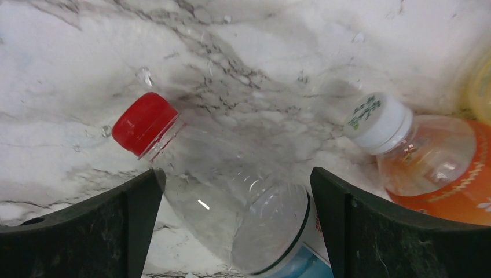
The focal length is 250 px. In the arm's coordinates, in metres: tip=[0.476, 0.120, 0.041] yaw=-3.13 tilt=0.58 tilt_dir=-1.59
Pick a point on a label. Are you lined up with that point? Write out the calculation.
Label: pixel (459, 202)
Where the gripper would land: (235, 171)
Gap right in the image ~ 0.107 m
Gap up in the image ~ -0.002 m
Image right, in the arm's axes = (cos(yaw), sin(yaw)) = (cos(-3.13), sin(-3.13)) = (-1.000, -0.012)
Image up, in the arm's axes = (-sin(yaw), cos(yaw)) = (0.012, -1.000)
Move = gap right * image right + gap up * image up = 0.107 * (-1.000, -0.012) + (-0.002) * (0.012, -1.000) = (-0.107, 0.001) m
Target = tip + move = (0.476, 0.120) + (-0.107, 0.001) = (0.369, 0.121) m
Distance to move = sqrt((-0.107)**2 + 0.001**2) = 0.107 m
Lined up (within 0.02 m)? 0.107 >= 0.02, so no
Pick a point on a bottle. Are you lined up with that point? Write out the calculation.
Bottle: pixel (430, 149)
Where the gripper would land: (235, 171)
Gap right in the image ~ 0.098 m
Gap up in the image ~ 0.021 m
Image right, in the arm's axes = (cos(yaw), sin(yaw)) = (cos(-3.13), sin(-3.13)) = (-1.000, -0.012)
Image up, in the arm's axes = (-sin(yaw), cos(yaw)) = (0.012, -1.000)
Move = gap right * image right + gap up * image up = 0.098 * (-1.000, -0.012) + 0.021 * (0.012, -1.000) = (-0.098, -0.022) m
Target = tip + move = (0.476, 0.120) + (-0.098, -0.022) = (0.378, 0.098) m
Distance to move = sqrt((-0.098)**2 + (-0.022)**2) = 0.100 m
Lined up (within 0.02 m)? 0.100 >= 0.02, so no
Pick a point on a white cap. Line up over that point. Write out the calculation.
White cap: pixel (379, 121)
Where the gripper would land: (235, 171)
Gap right in the image ~ 0.069 m
Gap up in the image ~ 0.035 m
Image right, in the arm's axes = (cos(yaw), sin(yaw)) = (cos(-3.13), sin(-3.13)) = (-1.000, -0.012)
Image up, in the arm's axes = (-sin(yaw), cos(yaw)) = (0.012, -1.000)
Move = gap right * image right + gap up * image up = 0.069 * (-1.000, -0.012) + 0.035 * (0.012, -1.000) = (-0.069, -0.036) m
Target = tip + move = (0.476, 0.120) + (-0.069, -0.036) = (0.407, 0.084) m
Distance to move = sqrt((-0.069)**2 + (-0.036)**2) = 0.078 m
Lined up before moving (within 0.02 m)? 0.078 >= 0.02, so no
